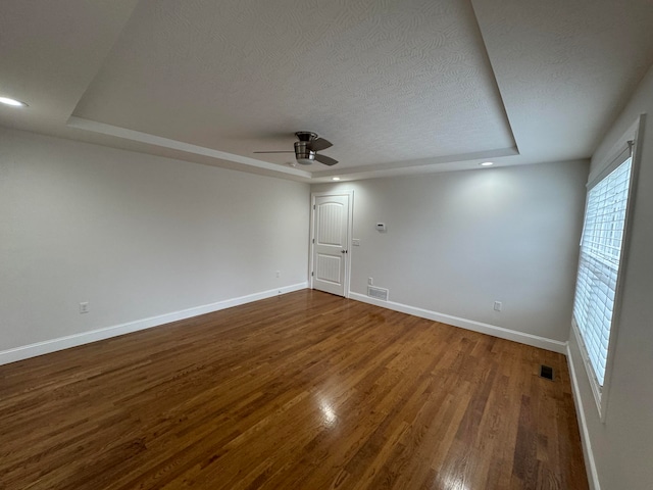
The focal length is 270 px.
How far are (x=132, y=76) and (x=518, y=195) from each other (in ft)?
13.3

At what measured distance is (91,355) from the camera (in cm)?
289

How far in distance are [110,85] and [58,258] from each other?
7.21 feet

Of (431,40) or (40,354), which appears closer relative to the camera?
(431,40)

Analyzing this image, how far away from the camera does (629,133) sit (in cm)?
148

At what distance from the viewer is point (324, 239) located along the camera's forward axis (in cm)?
563

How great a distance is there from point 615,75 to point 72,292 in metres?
4.84

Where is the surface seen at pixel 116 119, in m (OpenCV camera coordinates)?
(-1.93, -1.15, 2.49)

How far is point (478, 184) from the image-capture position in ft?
12.2

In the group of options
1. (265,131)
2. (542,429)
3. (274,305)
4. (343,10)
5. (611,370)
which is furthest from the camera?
(274,305)

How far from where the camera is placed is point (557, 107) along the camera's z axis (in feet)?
5.81

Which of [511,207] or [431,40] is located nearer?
[431,40]

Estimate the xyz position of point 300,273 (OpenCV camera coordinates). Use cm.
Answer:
(-56, 60, 584)

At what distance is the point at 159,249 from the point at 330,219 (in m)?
3.02

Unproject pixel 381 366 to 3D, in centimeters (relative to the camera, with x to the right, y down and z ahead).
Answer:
(57, 127, 283)

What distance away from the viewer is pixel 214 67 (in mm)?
1586

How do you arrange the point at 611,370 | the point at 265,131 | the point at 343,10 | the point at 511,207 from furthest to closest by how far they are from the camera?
the point at 511,207, the point at 265,131, the point at 611,370, the point at 343,10

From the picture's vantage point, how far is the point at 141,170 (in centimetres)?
344

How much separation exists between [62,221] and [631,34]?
14.8 feet

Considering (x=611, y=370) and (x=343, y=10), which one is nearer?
(x=343, y=10)

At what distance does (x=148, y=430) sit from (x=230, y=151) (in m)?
2.97

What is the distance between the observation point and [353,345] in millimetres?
3293

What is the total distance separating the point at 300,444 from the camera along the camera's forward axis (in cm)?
182
